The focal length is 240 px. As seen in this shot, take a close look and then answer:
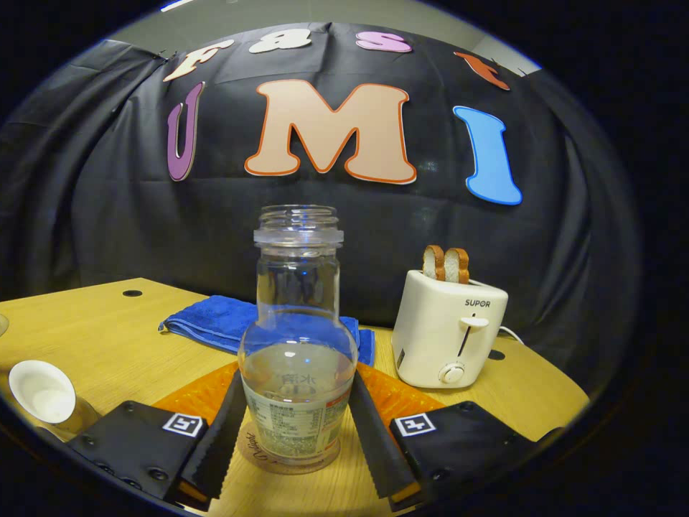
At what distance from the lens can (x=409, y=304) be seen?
13.91 inches

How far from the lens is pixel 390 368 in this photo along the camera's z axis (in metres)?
0.329

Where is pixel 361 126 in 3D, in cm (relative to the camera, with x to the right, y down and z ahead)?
(5.3, -33.1, 43.5)

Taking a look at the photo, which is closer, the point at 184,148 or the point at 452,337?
the point at 452,337

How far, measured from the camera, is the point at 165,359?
22.5 centimetres

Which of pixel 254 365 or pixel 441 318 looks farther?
pixel 441 318

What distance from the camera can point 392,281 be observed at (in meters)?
0.483

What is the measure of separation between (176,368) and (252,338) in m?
0.251

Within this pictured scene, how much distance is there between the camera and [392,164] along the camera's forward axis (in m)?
0.443

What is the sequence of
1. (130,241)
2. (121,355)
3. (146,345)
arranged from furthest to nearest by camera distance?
(130,241), (146,345), (121,355)

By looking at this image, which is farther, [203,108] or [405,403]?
[203,108]

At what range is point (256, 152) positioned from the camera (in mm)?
461

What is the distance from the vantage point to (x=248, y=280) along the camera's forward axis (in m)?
0.518

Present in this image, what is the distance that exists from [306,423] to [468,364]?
25.3cm

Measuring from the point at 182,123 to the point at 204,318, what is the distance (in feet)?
2.084

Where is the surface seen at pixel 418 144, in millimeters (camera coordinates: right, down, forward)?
(177, -282, 435)

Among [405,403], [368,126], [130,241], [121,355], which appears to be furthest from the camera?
[130,241]

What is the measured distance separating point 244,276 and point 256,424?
0.470 m

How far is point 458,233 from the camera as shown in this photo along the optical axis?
0.453 metres

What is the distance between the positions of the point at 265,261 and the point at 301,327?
1.44 inches

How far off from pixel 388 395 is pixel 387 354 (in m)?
0.314

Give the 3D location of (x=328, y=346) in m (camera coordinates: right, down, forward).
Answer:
(-0.006, 0.045, 0.097)

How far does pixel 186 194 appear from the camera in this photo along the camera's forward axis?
1.608ft
